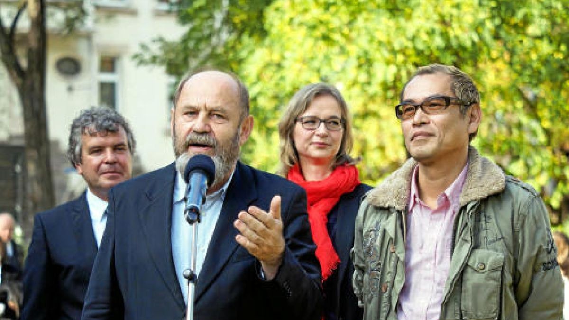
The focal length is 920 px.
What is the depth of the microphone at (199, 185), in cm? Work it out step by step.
Edge pixels: (199, 154), (199, 223)
Physical size across the line of sight ≈ 25.1 cm
Size in the image = 223 - 154 = 69 px
Depth = focal length × physical size / size in the image = 920 × 25.1 / 69 = 334.7 cm
